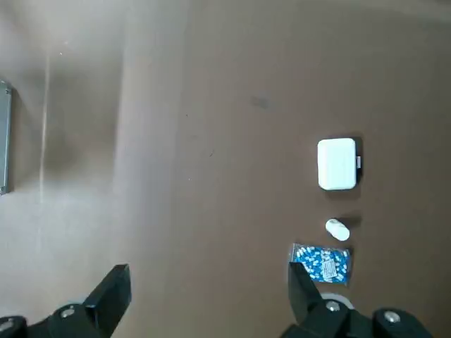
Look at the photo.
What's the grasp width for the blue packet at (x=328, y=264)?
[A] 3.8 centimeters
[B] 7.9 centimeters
B
